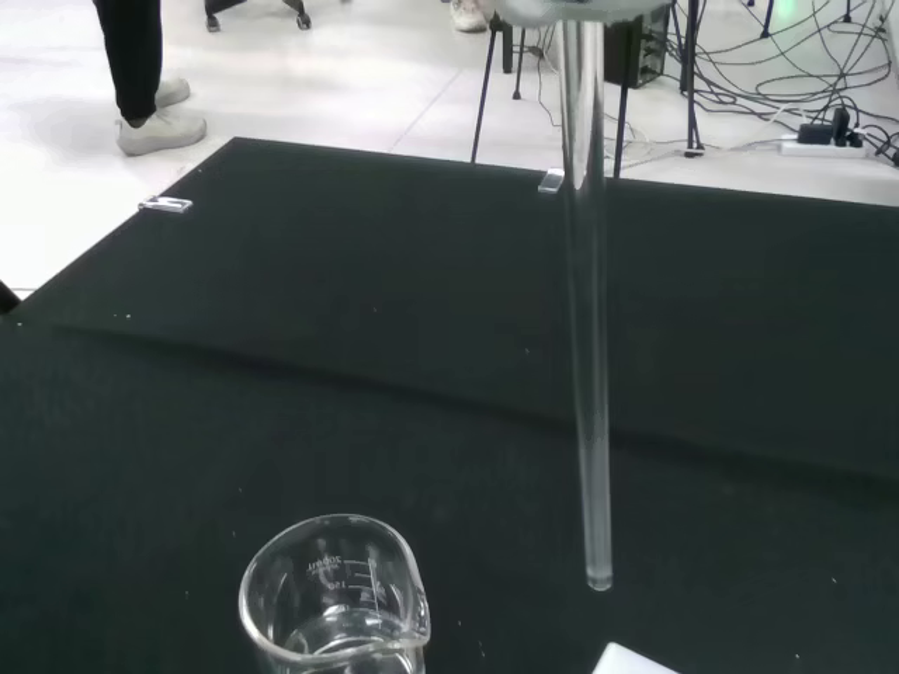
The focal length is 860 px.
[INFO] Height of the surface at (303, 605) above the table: 5.6 centimeters.
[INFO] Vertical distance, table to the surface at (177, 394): 0.0 centimeters.
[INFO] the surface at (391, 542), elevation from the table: 9.4 centimeters.
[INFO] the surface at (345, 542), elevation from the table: 8.4 centimeters.
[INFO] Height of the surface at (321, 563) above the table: 7.4 centimeters.
